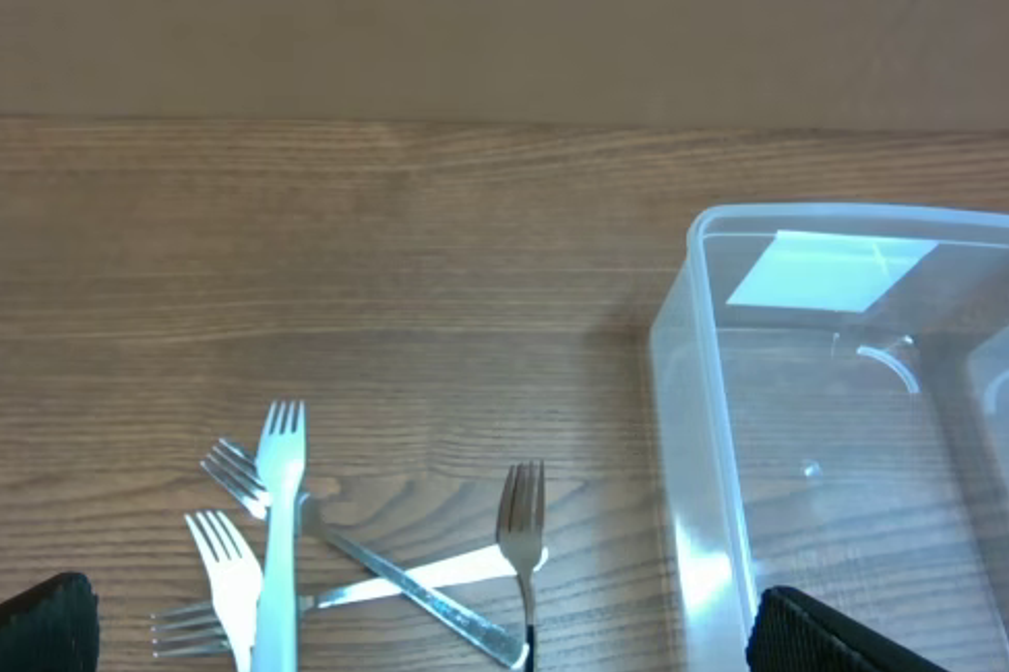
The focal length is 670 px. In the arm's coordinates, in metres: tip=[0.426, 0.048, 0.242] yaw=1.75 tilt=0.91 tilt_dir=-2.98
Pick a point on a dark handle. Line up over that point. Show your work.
Dark handle: pixel (530, 670)
Spot straight below the gripper: (411, 667)
Error right in the picture ≈ 0.058 m
Error up in the picture ≈ -0.001 m
Picture right, in the arm's axes = (cos(yaw), sin(yaw)) = (cos(1.75), sin(1.75)) = (-0.178, 0.984)
Picture up, in the arm's axes = (-sin(yaw), cos(yaw)) = (-0.984, -0.178)
Move = error right × picture right + error up × picture up = 0.058 × (-0.178, 0.984) + (-0.001) × (-0.984, -0.178) = (-0.009, 0.057) m
Target = tip + move = (0.426, 0.048) + (-0.009, 0.057) = (0.417, 0.105) m
Distance to move = √((-0.009)² + 0.057²) = 0.058 m
Lined up already (within 0.02 m)? 0.058 ≥ 0.02, so no
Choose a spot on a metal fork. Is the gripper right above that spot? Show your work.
Metal fork: pixel (520, 524)
Spot straight below the gripper: (411, 667)
Error right in the picture ≈ 0.055 m
Error up in the picture ≈ 0.069 m
Picture right, in the arm's axes = (cos(yaw), sin(yaw)) = (cos(1.75), sin(1.75)) = (-0.178, 0.984)
Picture up, in the arm's axes = (-sin(yaw), cos(yaw)) = (-0.984, -0.178)
Move = error right × picture right + error up × picture up = 0.055 × (-0.178, 0.984) + 0.069 × (-0.984, -0.178) = (-0.078, 0.042) m
Target = tip + move = (0.426, 0.048) + (-0.078, 0.042) = (0.348, 0.090) m
Distance to move = √((-0.078)² + 0.042²) = 0.089 m
Lined up (within 0.02 m)? 0.089 ≥ 0.02, so no
